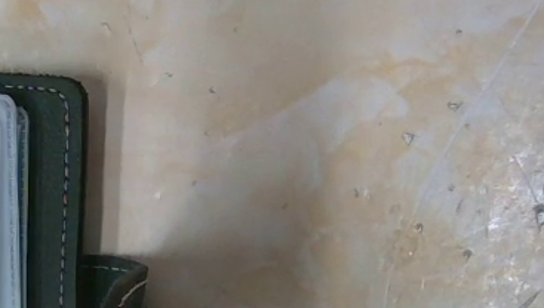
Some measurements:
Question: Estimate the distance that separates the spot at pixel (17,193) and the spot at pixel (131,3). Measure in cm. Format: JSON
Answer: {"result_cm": 4.8}

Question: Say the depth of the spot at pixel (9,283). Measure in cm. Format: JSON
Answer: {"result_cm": 13.5}

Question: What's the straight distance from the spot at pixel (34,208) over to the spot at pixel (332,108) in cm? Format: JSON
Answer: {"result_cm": 6.7}

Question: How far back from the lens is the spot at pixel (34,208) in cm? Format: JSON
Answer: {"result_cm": 13.6}

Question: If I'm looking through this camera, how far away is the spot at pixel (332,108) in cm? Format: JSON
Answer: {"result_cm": 13.8}

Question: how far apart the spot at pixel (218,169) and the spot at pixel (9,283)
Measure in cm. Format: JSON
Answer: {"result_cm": 5.4}

